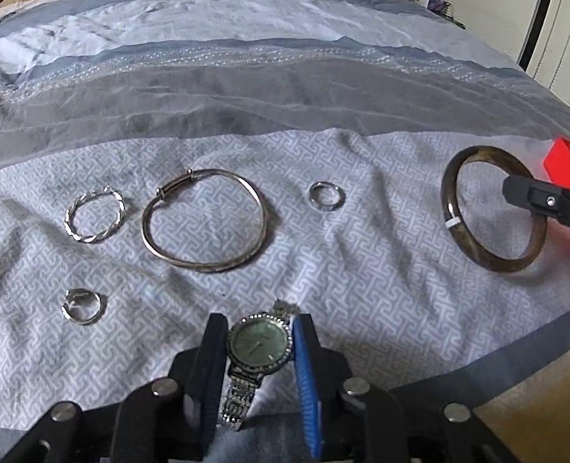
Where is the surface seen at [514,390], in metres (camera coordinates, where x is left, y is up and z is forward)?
(-0.123, -0.082, 0.132)

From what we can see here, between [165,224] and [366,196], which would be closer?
[165,224]

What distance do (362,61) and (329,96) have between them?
0.132m

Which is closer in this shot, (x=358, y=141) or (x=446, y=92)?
(x=358, y=141)

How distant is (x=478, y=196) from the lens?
22.1 cm

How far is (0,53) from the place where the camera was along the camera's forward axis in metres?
0.375

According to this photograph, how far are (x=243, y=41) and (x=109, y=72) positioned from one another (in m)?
0.179

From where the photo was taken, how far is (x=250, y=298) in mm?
155

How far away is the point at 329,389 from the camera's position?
0.075m

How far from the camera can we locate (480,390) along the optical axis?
133 millimetres

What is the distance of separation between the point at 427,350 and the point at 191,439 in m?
0.124

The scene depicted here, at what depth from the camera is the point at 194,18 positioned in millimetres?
462

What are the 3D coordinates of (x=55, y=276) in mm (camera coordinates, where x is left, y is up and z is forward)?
(115, -23, 140)

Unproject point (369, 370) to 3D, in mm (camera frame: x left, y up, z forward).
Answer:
(-38, -62, 138)

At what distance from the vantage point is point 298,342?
10.2cm

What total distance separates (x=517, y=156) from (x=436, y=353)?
24.1 centimetres

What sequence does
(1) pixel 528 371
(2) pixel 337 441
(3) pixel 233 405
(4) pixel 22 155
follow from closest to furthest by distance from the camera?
(2) pixel 337 441, (3) pixel 233 405, (1) pixel 528 371, (4) pixel 22 155

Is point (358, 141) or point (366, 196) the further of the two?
point (358, 141)

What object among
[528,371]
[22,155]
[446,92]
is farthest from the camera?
[446,92]

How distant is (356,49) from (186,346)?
426mm

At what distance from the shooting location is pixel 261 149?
0.732ft

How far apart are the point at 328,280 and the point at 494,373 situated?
104mm

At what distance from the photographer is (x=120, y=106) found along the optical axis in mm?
244
